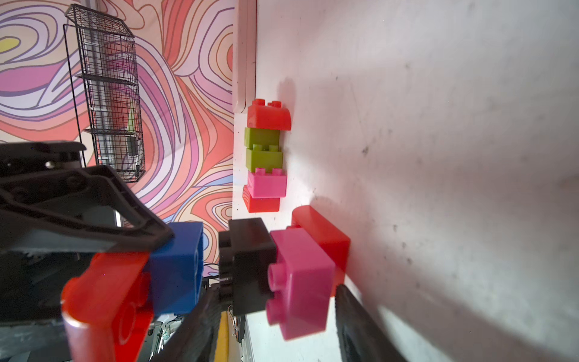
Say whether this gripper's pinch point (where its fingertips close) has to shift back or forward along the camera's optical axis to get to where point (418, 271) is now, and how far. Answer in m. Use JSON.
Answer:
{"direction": "back", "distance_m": 0.025}

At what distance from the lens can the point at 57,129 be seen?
56.8 centimetres

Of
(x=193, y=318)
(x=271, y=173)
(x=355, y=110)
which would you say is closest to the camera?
(x=193, y=318)

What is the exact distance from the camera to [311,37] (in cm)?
14.2

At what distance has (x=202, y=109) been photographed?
0.679m

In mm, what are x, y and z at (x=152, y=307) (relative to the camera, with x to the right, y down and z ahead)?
(-60, 56, 96)

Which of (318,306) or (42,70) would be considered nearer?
(318,306)

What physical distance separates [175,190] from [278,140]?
2.030 feet

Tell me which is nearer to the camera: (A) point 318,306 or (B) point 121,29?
(A) point 318,306

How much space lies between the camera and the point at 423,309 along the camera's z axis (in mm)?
69

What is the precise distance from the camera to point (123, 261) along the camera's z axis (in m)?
0.088

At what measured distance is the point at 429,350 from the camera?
0.221 ft

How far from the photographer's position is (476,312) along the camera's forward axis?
0.055m

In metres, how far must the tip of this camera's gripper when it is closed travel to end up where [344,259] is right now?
0.037

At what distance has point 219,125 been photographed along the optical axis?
70.5 cm

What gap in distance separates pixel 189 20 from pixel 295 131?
0.660 m

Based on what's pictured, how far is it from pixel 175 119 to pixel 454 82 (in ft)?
2.420

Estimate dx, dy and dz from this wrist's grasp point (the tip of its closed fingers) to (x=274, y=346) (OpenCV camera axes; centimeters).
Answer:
(-0.7, 13.0, 14.1)

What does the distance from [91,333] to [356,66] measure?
0.455ft

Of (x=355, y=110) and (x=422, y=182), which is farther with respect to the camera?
(x=355, y=110)

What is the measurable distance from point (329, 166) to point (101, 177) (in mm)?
139

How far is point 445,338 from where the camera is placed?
63 millimetres

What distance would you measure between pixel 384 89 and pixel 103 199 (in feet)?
0.534

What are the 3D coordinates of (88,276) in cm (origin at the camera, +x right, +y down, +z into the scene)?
(-7.5, 3.5, 7.9)

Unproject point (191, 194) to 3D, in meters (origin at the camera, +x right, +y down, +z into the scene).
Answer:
(-0.320, 0.046, 0.732)

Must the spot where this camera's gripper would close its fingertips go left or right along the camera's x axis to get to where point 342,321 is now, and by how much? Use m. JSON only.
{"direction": "right", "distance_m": 0.025}

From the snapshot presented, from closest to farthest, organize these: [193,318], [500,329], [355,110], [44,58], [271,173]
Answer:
[500,329] → [193,318] → [355,110] → [271,173] → [44,58]
